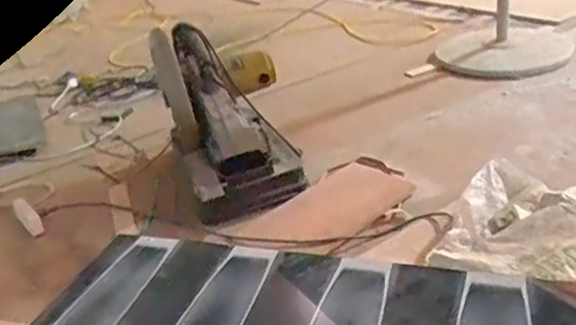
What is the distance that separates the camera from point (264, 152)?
123.0 cm

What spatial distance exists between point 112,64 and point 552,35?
168.6 centimetres

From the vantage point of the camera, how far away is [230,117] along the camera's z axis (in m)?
1.198

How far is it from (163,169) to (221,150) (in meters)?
0.305

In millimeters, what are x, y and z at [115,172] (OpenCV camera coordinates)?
(-472, 29, 1562)

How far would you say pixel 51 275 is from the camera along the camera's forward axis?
1175 millimetres

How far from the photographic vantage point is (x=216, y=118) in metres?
1.200

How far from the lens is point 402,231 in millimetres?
1140

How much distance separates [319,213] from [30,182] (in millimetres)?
831

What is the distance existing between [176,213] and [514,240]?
763 millimetres

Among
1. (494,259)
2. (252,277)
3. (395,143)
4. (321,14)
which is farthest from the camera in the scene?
(321,14)

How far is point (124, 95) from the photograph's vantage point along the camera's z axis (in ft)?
6.678

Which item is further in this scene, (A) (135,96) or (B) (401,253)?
(A) (135,96)

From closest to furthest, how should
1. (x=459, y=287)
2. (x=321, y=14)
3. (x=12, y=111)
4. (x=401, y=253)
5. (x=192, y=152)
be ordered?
(x=459, y=287)
(x=401, y=253)
(x=192, y=152)
(x=12, y=111)
(x=321, y=14)

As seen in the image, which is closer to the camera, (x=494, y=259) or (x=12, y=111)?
(x=494, y=259)

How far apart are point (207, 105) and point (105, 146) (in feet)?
2.020

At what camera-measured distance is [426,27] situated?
2226mm

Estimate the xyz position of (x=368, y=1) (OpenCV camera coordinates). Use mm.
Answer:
(357, -716, 2542)

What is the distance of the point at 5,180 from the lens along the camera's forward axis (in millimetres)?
1561

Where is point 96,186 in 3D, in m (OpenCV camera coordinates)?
(-0.515, 0.064, 1.533)

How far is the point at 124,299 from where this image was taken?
629 millimetres

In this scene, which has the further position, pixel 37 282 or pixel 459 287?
pixel 37 282

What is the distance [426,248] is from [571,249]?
0.315 meters
